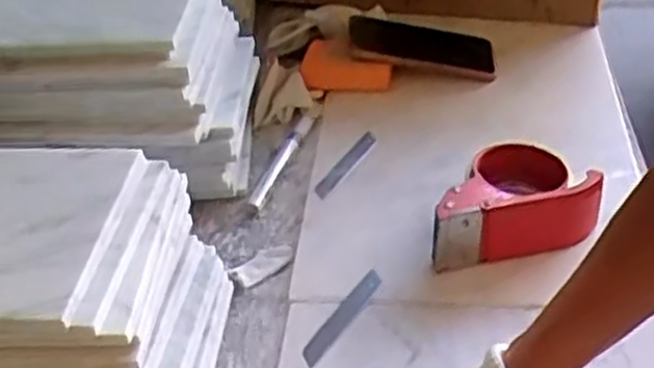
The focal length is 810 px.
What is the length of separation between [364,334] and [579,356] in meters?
0.206

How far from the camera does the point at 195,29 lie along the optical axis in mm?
667

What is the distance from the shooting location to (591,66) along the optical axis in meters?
0.878

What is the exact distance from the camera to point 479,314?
63.6 cm

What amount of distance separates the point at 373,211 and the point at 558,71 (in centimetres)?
28.4

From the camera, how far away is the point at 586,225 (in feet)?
2.194

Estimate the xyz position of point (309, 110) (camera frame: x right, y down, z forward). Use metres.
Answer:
(-0.018, -0.076, 0.839)

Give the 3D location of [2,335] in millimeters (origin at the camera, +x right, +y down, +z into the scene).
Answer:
(-195, 91, 492)

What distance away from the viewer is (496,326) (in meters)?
0.619

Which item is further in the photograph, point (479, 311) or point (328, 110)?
point (328, 110)

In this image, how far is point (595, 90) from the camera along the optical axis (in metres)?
0.861

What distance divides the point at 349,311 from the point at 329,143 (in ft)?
0.685

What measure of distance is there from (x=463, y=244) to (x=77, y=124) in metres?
0.333

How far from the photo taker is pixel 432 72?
86.4cm

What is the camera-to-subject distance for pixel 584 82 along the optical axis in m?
0.863

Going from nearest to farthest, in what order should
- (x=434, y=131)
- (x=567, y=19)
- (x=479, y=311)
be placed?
(x=479, y=311) < (x=434, y=131) < (x=567, y=19)

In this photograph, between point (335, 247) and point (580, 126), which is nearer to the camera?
point (335, 247)

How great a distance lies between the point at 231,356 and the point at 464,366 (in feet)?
0.579

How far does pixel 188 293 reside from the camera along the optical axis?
1.916 ft

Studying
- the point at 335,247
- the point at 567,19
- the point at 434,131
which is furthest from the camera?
the point at 567,19

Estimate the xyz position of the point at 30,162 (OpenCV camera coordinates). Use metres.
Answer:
(-0.204, -0.015, 0.564)

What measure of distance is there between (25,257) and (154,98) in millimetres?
193
